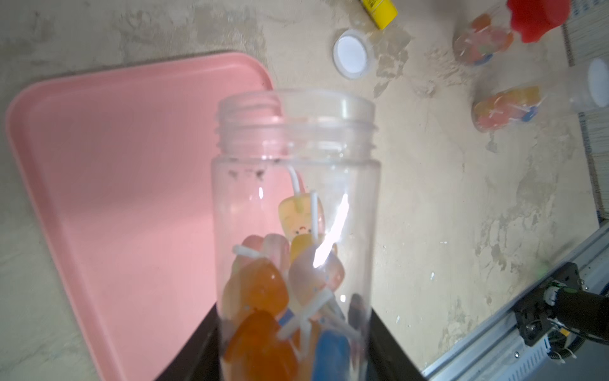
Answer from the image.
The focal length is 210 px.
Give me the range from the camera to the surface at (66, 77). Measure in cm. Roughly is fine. The camera is 18 centimeters from the surface at (66, 77).
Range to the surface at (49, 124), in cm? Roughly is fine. 17 centimeters.
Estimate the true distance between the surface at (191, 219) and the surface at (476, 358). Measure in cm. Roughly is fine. Around 45 centimeters.
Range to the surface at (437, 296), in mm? Somewhere near 309 millimeters.
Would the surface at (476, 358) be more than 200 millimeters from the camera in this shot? yep
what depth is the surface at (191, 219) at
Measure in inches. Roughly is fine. Roughly 8 inches from the viewpoint.
